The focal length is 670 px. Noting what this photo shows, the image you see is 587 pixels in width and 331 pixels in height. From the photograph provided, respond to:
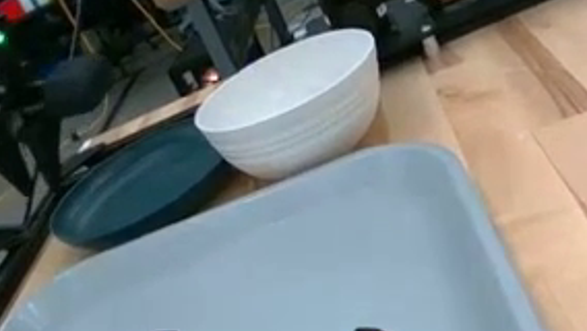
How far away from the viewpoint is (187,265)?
19.45 inches

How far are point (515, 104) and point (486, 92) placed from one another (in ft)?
0.128

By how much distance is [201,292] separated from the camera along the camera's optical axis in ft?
1.500

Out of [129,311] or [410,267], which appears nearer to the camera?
[410,267]

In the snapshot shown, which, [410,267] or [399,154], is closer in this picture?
[410,267]

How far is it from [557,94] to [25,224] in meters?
0.499

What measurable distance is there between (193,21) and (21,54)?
1601 mm

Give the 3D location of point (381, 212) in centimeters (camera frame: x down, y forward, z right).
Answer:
(3.2, 45.2, 5.7)

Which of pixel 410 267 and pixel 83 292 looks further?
pixel 83 292

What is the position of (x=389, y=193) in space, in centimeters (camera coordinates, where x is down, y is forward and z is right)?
(2.0, 45.9, 6.3)

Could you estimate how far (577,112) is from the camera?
0.467 metres

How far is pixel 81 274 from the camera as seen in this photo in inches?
20.38

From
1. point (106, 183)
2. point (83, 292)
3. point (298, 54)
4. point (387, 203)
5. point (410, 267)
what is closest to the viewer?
point (410, 267)

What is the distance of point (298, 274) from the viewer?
429mm

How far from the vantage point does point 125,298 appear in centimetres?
49.1

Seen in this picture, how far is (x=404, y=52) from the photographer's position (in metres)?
0.688

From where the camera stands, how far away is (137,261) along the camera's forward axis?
1.671ft

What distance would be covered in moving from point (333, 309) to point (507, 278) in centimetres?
10.7

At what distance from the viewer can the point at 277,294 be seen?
420 millimetres

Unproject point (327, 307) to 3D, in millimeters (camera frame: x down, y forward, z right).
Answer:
(83, 389, 19)

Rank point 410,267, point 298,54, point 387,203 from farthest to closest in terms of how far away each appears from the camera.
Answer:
1. point 298,54
2. point 387,203
3. point 410,267

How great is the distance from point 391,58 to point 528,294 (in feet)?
1.362

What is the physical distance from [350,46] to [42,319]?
32.6cm
